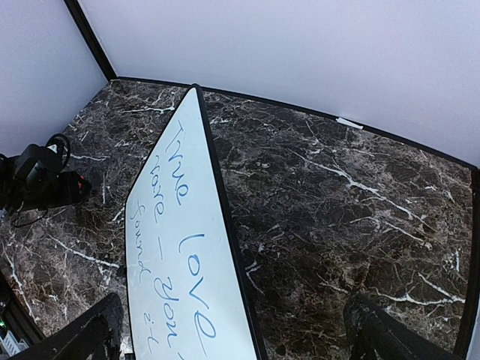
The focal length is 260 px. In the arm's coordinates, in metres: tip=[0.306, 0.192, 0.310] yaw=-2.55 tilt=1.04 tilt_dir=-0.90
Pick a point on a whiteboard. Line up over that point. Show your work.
Whiteboard: at (190, 314)
Spot straight below the gripper: (248, 318)
Gap right in the image ≈ -0.056 m
Gap up in the image ≈ 0.006 m
Image right, in the arm's axes = (cos(yaw), sin(yaw)) = (cos(-2.55), sin(-2.55)) = (-0.830, -0.558)
Image up, in the arm's axes = (-sin(yaw), cos(yaw)) = (0.558, -0.830)
Move = gap right × image right + gap up × image up = -0.056 × (-0.830, -0.558) + 0.006 × (0.558, -0.830) = (0.050, 0.026) m
New position = tip + move = (0.306, 0.192) + (0.050, 0.026) = (0.356, 0.218) m
Distance to move = √(0.050² + 0.026²) = 0.056 m
Lined up to begin with (within 0.02 m)? 0.056 ≥ 0.02, so no
